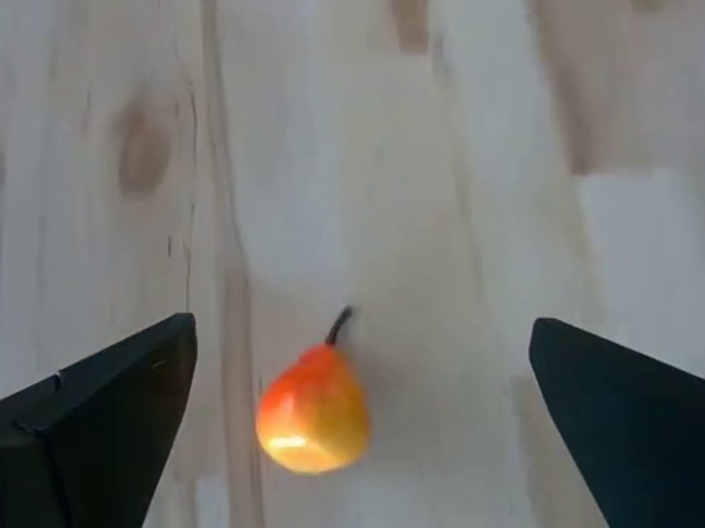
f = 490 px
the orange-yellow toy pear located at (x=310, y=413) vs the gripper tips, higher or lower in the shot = lower
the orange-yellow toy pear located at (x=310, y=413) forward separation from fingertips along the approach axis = 1 centimeter
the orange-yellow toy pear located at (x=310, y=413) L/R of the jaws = left
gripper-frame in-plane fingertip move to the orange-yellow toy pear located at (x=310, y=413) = left: 0.5 inches, down: 1.0 inches
